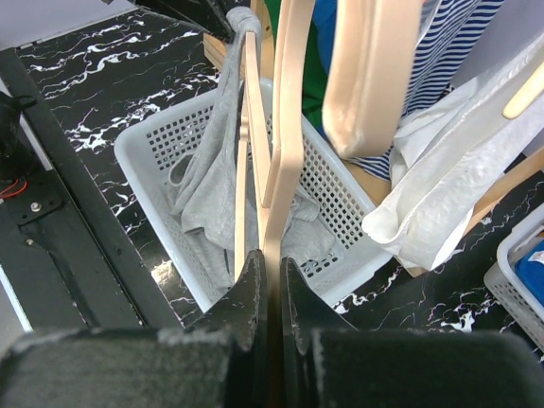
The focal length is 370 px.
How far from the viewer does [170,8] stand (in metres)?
0.290

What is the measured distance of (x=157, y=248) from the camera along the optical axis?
560 millimetres

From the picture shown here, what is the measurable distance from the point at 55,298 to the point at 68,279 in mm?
29

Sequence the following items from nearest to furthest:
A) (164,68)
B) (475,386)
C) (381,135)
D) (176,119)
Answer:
(475,386)
(381,135)
(176,119)
(164,68)

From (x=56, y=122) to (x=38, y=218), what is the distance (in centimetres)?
18.0

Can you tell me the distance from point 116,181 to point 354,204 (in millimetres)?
375

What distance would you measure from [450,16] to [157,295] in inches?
19.32

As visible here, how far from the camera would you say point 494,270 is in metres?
0.542

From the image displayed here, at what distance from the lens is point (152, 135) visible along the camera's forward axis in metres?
0.538

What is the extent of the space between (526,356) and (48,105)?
0.762 m

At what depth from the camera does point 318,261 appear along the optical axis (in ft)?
1.848

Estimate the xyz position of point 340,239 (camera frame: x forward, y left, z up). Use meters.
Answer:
(0.574, -0.106, -0.056)

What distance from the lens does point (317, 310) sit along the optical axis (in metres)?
0.088

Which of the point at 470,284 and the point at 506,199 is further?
the point at 506,199

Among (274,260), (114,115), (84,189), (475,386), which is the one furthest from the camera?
(114,115)

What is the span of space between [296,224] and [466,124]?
0.312 metres

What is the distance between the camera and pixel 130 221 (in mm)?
573

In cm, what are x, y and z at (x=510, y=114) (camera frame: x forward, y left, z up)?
(21.4, -14.0, 5.3)

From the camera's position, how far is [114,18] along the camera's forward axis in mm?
750

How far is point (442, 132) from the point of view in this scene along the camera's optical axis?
1.124 ft

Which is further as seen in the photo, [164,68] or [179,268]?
[164,68]

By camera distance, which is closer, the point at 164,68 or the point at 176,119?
the point at 176,119

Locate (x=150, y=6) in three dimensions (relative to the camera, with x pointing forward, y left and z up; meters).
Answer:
(0.292, 0.094, 0.154)
